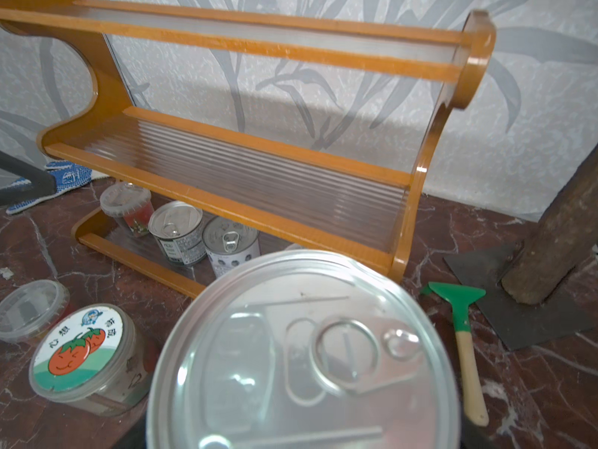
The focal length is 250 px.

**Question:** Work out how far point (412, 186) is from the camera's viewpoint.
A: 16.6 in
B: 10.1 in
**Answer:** B: 10.1 in

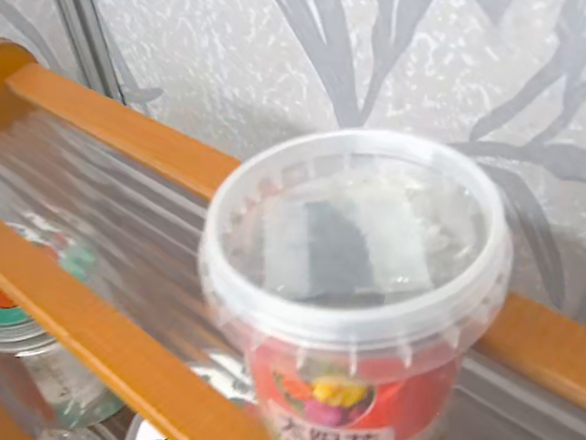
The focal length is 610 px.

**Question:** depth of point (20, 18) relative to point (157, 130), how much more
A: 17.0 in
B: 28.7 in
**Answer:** A: 17.0 in

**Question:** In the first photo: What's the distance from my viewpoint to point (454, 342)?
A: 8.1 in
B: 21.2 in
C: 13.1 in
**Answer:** C: 13.1 in

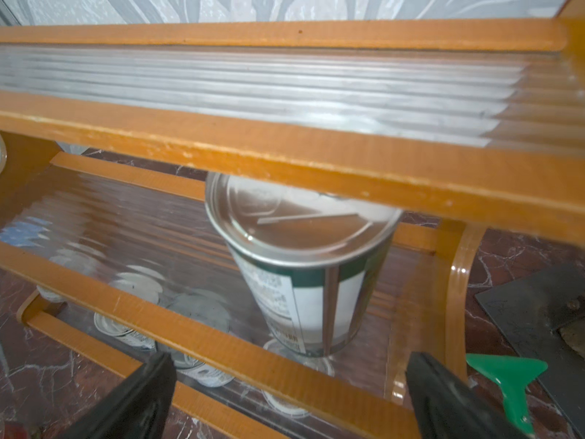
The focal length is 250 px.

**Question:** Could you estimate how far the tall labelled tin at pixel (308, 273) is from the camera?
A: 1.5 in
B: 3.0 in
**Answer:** B: 3.0 in

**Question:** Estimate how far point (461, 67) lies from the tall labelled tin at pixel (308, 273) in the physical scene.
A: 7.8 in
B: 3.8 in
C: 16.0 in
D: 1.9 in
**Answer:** B: 3.8 in

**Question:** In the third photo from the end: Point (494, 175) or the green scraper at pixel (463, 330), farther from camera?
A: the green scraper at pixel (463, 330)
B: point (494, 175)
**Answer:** B: point (494, 175)

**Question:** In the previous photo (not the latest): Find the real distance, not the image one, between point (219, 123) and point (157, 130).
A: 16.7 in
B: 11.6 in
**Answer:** A: 16.7 in

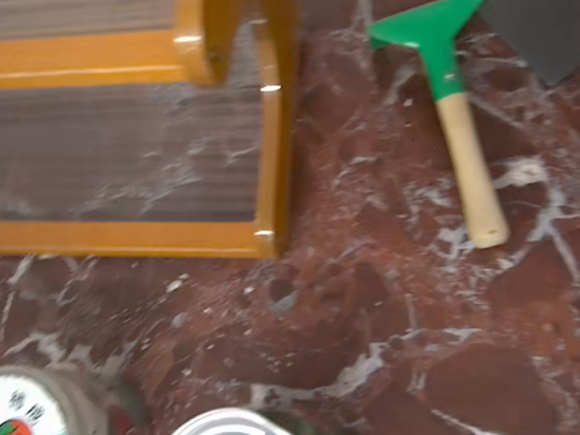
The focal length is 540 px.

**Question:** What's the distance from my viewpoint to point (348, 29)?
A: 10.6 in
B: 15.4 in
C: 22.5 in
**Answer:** B: 15.4 in

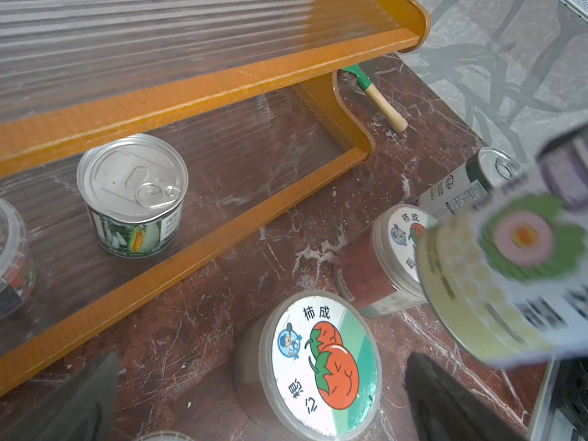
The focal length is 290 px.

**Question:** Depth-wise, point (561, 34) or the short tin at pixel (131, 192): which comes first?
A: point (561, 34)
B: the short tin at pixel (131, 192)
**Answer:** B: the short tin at pixel (131, 192)

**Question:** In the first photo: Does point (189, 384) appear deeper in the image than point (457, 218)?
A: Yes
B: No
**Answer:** B: No

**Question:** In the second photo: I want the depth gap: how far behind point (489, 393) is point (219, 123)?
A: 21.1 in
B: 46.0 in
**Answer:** A: 21.1 in

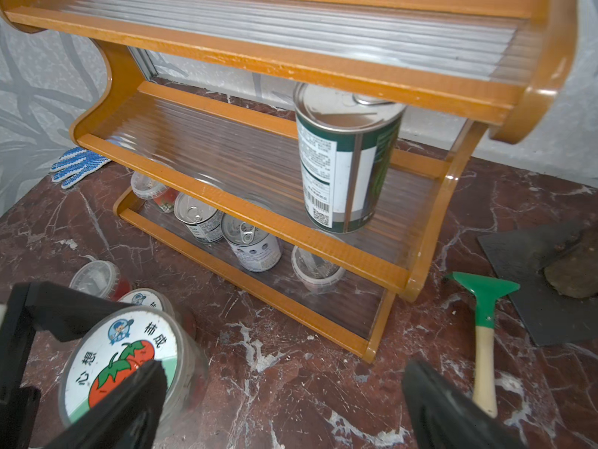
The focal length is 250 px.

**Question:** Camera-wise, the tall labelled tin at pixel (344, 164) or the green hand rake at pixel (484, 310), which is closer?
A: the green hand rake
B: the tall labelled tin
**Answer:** B: the tall labelled tin

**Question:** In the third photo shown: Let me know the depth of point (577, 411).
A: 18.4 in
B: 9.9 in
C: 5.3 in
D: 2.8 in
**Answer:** B: 9.9 in

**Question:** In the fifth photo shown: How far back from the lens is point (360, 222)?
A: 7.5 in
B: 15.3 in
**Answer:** B: 15.3 in

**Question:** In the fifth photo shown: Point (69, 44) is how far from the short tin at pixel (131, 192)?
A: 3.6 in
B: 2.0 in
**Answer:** A: 3.6 in

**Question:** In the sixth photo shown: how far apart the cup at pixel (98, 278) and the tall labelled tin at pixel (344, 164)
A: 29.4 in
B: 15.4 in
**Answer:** B: 15.4 in

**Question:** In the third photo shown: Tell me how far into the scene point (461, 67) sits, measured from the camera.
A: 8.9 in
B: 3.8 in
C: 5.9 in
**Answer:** B: 3.8 in

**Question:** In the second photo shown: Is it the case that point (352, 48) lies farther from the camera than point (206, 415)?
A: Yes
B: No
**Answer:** A: Yes

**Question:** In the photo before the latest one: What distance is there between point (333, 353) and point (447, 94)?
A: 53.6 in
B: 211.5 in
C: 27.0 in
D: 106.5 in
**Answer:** C: 27.0 in

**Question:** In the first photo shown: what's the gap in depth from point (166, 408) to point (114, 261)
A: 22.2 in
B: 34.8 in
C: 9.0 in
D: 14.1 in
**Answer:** D: 14.1 in

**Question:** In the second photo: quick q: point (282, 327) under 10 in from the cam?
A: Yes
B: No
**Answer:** A: Yes

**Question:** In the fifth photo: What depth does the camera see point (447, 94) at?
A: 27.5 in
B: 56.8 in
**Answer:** A: 27.5 in

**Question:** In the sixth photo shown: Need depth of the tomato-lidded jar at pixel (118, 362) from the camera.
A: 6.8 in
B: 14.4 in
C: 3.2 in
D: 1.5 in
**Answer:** A: 6.8 in

